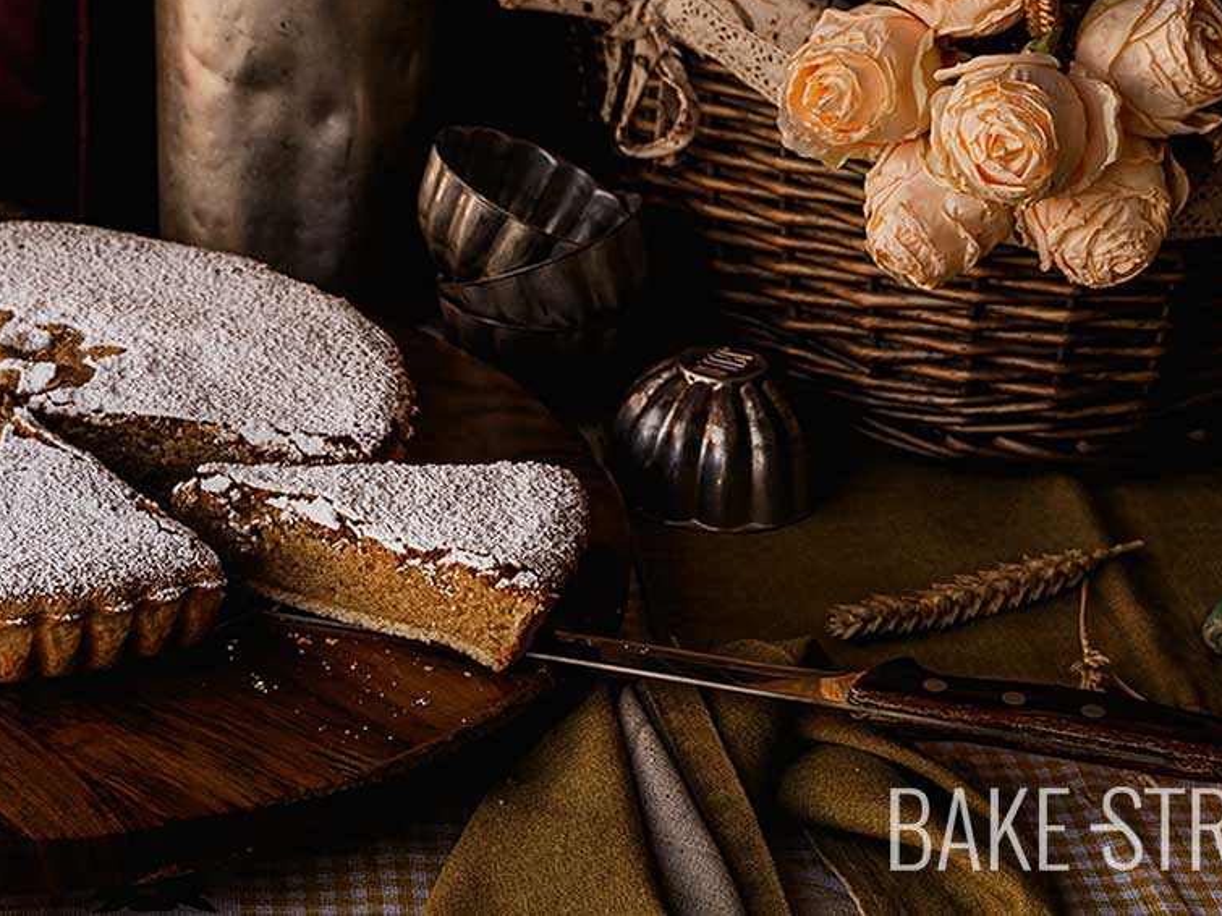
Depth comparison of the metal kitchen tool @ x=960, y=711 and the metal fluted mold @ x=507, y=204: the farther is the metal fluted mold.
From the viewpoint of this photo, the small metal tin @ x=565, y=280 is 96 centimeters away.
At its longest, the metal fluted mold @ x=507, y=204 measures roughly 7 centimeters.
